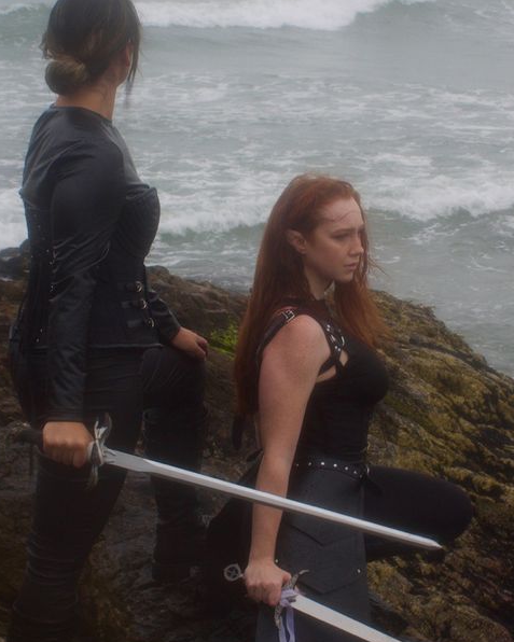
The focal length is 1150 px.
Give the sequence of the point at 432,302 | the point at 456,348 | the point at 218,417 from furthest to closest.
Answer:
the point at 432,302
the point at 456,348
the point at 218,417

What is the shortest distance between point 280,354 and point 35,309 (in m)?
0.69

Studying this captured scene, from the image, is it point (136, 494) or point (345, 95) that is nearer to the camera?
point (136, 494)

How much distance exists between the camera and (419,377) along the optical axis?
6117 mm

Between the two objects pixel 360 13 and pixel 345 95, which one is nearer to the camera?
pixel 345 95

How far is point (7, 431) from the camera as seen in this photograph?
444 cm

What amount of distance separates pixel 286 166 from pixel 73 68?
14.5m

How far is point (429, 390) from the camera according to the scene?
237 inches

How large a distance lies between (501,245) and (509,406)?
799 centimetres

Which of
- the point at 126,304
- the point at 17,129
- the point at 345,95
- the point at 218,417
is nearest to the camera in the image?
the point at 126,304

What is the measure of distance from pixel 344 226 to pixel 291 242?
0.16 m

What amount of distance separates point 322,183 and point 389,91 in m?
21.1

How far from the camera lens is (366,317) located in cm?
353

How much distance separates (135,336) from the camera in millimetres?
3215

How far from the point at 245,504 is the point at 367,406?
0.46m

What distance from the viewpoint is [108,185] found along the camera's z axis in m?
3.00

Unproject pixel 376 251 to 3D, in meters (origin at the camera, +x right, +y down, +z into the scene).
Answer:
(1.45, -0.85, 14.01)

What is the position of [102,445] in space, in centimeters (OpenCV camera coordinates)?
(-41, 33, 308)

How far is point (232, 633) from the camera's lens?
373 centimetres

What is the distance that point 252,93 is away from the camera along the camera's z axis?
23.2m

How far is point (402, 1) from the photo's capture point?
3527 centimetres

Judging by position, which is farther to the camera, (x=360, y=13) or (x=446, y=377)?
(x=360, y=13)

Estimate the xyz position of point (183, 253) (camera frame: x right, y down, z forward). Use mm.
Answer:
(-861, -791, 13507)
